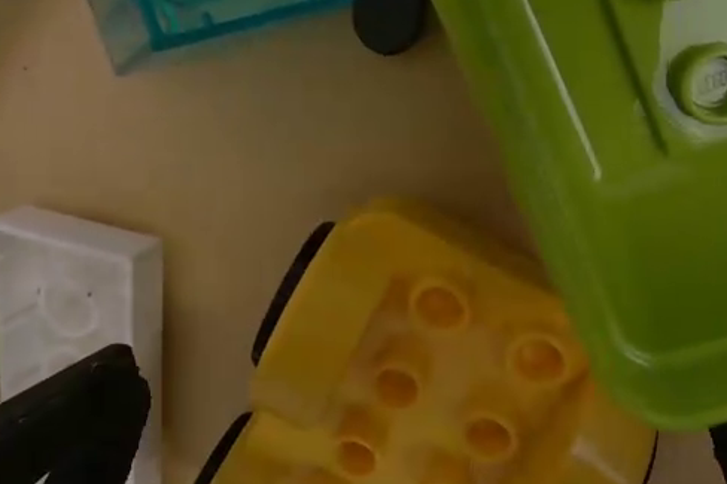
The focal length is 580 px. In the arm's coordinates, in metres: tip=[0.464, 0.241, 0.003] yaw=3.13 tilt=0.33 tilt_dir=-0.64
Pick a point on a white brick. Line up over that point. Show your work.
White brick: pixel (72, 283)
Spot straight below the gripper: (422, 380)
Gap right in the picture ≈ -0.070 m
Gap up in the picture ≈ 0.008 m
Picture right, in the arm's axes = (cos(yaw), sin(yaw)) = (cos(3.13), sin(3.13)) = (-1.000, 0.012)
Picture up, in the arm's axes = (-sin(yaw), cos(yaw)) = (-0.012, -1.000)
Move = gap right × picture right + gap up × picture up = -0.070 × (-1.000, 0.012) + 0.008 × (-0.012, -1.000) = (0.070, -0.009) m
New position = tip + move = (0.464, 0.241) + (0.070, -0.009) = (0.534, 0.232) m
Length of the move = √(0.070² + (-0.009)²) = 0.071 m
Lined up before moving (within 0.02 m)? 0.071 ≥ 0.02, so no
